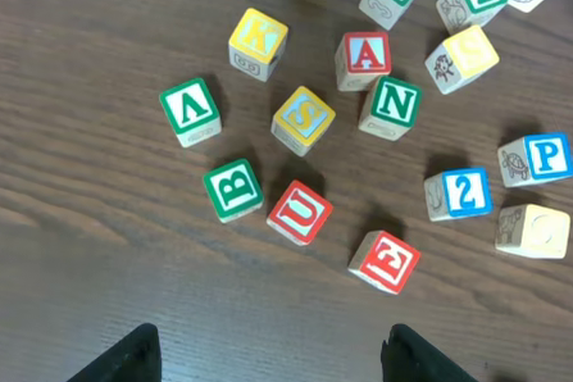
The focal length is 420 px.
### If the red-edged block at (300, 213) is pushed straight away from the red-lettered cube at (386, 258), which way does the red-edged block at (300, 213) slide in the image, right or left?
(1) right
(2) left
2

### Which arrow key, right or left, moves a cursor on this image from the yellow-topped cube at (260, 33) toward the red-lettered cube at (386, 258)?
(1) right
(2) left
1

